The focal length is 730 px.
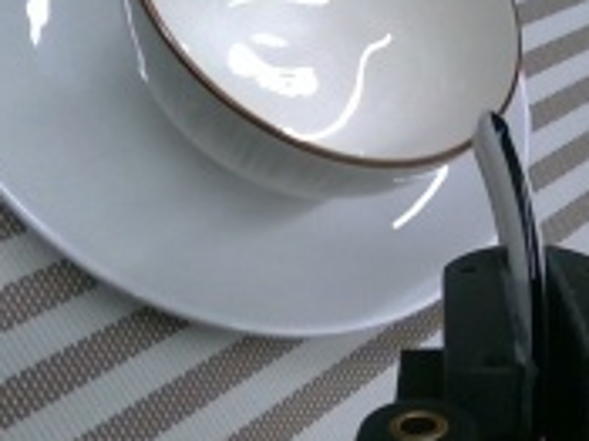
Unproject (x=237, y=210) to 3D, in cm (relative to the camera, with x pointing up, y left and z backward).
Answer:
(0.3, 1.7, -24.0)

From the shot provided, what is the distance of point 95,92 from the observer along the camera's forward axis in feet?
0.789

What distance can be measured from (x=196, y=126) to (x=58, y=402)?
8.3 cm

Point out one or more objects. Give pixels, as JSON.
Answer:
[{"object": "bowl", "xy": [318, 8]}]

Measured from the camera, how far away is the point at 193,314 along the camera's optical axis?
21.1 cm

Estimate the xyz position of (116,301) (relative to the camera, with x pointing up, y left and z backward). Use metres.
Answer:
(-0.024, 0.050, -0.226)

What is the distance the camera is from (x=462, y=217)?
259 millimetres

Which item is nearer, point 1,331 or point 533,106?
point 1,331

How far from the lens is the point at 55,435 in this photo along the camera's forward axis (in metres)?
0.208

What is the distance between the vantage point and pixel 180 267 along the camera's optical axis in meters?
0.221

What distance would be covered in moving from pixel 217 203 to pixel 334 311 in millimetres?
50

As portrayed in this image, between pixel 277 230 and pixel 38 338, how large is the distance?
2.91 inches

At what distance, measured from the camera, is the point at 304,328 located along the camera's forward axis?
22.0 cm

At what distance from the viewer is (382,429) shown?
7.1cm

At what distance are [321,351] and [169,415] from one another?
0.050 m

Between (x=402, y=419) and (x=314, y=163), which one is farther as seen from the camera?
(x=314, y=163)

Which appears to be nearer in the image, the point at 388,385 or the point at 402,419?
the point at 402,419

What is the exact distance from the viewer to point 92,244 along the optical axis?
0.700ft
